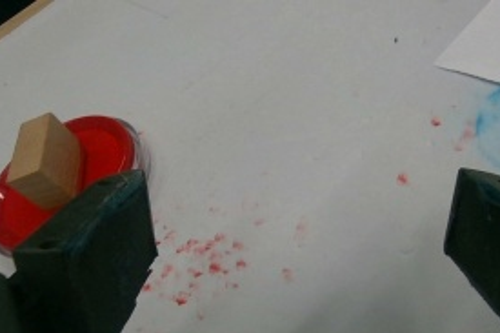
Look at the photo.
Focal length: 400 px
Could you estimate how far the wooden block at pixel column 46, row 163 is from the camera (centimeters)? 15.2 centimeters.
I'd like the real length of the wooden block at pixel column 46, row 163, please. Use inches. Somewhere around 1.5 inches.
